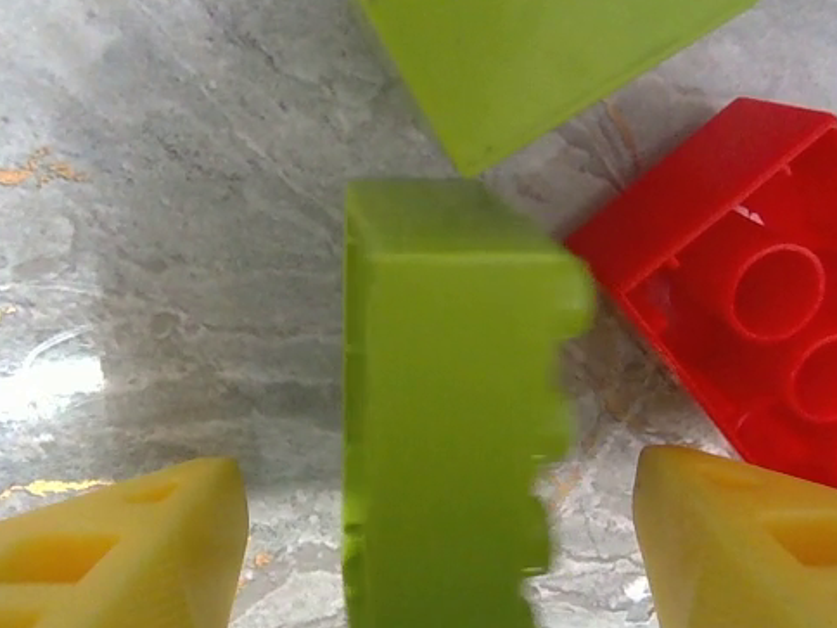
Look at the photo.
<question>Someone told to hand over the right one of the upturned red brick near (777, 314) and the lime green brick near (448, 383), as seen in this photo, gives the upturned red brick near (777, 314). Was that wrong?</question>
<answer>no</answer>
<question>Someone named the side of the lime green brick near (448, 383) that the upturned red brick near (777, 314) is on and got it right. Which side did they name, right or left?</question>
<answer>right</answer>
